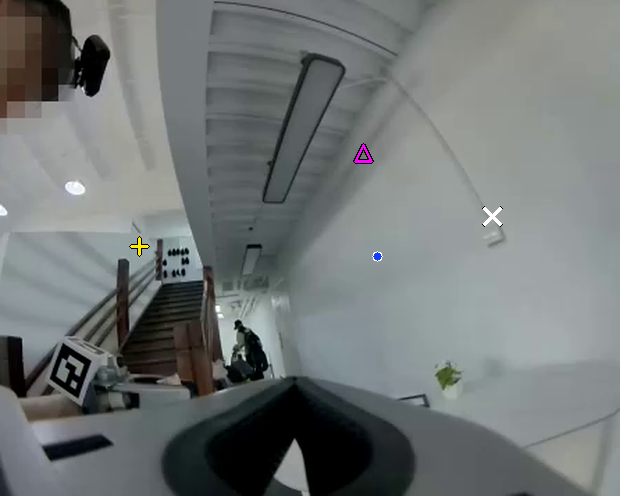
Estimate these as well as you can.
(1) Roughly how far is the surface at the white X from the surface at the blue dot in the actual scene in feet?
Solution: It comes to 2.7 ft.
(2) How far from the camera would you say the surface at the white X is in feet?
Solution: It's 2.5 ft away.
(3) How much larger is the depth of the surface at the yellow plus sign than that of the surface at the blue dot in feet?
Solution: Depth difference is 7.7 ft.
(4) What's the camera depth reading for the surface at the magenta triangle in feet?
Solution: About 5.2 ft.
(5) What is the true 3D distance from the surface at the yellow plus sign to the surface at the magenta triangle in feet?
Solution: That's roughly 15.6 ft.
